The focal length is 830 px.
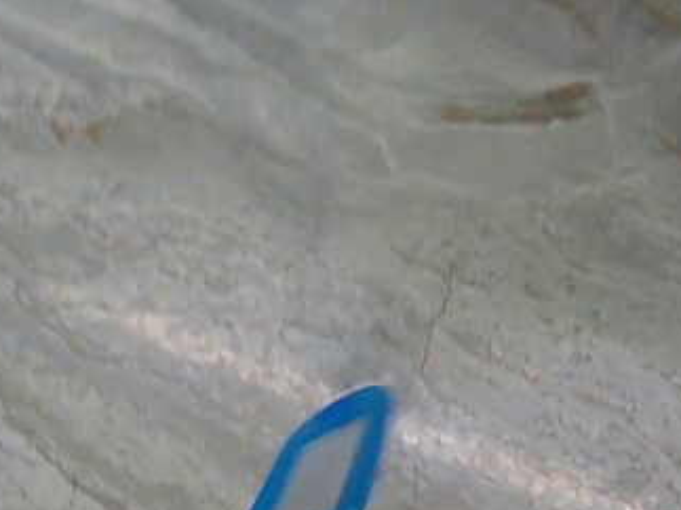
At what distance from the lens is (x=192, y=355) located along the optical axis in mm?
160

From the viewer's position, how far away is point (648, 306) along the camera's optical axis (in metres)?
0.139

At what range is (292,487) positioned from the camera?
0.424 ft

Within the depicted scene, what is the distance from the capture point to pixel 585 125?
135 millimetres

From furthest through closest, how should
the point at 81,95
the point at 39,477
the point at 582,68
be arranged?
the point at 39,477 > the point at 81,95 > the point at 582,68

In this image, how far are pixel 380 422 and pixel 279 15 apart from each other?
72 mm

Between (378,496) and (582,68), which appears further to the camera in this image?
(378,496)

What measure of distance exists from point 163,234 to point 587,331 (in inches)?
3.09

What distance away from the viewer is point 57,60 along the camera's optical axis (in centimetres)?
15.4

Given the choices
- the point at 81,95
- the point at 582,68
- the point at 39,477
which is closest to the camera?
the point at 582,68

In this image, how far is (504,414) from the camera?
0.485 ft

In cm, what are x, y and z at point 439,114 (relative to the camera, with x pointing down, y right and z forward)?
(-2.3, 1.6, 14.0)

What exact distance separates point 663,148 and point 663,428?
0.047m

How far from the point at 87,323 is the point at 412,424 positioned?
68 millimetres

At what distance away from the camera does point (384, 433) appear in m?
0.143

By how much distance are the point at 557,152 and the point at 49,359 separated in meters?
0.108

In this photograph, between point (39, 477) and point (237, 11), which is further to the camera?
point (39, 477)

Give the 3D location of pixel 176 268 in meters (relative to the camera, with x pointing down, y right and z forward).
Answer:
(0.003, -0.032, 0.157)

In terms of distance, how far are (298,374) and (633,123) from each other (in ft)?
0.237

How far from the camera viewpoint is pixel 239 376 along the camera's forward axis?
15.9 cm

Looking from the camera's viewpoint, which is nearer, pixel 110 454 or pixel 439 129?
pixel 439 129

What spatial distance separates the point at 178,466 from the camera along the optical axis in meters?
0.166

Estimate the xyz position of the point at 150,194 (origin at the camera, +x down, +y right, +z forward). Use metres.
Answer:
(-0.011, -0.036, 0.155)
